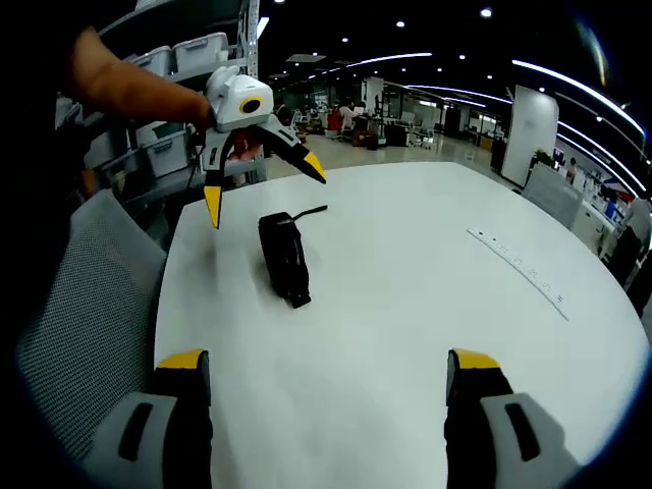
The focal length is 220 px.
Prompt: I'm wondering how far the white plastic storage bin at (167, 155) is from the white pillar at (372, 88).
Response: The actual distance between the white pillar at (372, 88) and the white plastic storage bin at (167, 155) is close to 620.0 cm.

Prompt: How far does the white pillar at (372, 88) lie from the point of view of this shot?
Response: The distance from the camera to the white pillar at (372, 88) is 485.7 cm.

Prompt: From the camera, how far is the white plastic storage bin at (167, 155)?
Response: Seen from the camera, the white plastic storage bin at (167, 155) lies at a depth of 88.4 cm.

